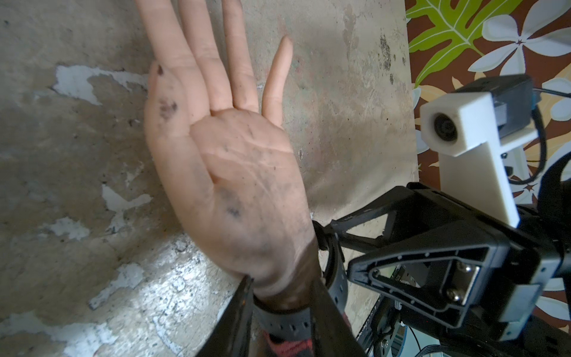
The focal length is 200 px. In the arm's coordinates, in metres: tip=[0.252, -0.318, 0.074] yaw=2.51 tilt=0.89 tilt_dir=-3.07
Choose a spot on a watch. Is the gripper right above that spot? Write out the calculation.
Watch: pixel (294, 329)
Going straight down, the gripper lands at: (268, 280)
Error right in the image ≈ 0.016 m
Error up in the image ≈ -0.028 m
Image right, in the arm's axes = (cos(yaw), sin(yaw)) = (cos(2.51), sin(2.51)) = (-0.807, 0.590)
Image up, in the arm's axes = (-sin(yaw), cos(yaw)) = (-0.590, -0.807)
Move = error right × image right + error up × image up = 0.016 × (-0.807, 0.590) + (-0.028) × (-0.590, -0.807) = (0.004, 0.032) m
Target = tip + move = (0.252, -0.318) + (0.004, 0.032) = (0.256, -0.286) m
Distance to move = √(0.004² + 0.032²) = 0.032 m
Lined up (within 0.02 m)? 0.032 ≥ 0.02, so no
